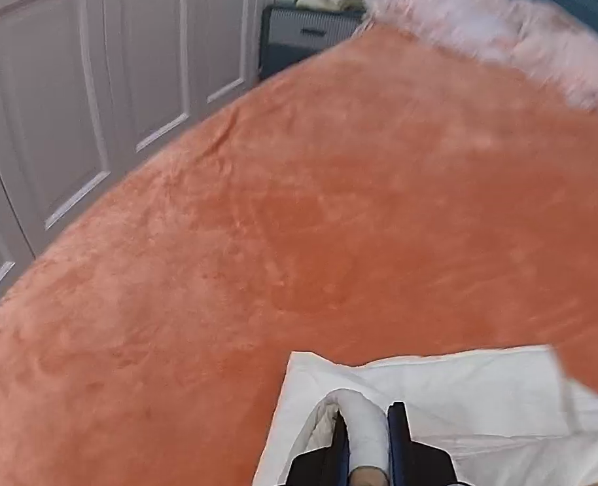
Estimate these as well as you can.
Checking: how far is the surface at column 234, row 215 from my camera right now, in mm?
roughly 391 millimeters

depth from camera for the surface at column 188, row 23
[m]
roughly 1.181 meters

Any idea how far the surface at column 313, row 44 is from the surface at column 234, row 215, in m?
roughly 1.399 meters

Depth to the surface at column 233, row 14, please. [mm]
roughly 1374 millimeters

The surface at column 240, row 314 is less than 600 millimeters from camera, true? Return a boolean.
true

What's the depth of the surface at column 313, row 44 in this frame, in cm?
roughly 153.5 centimeters

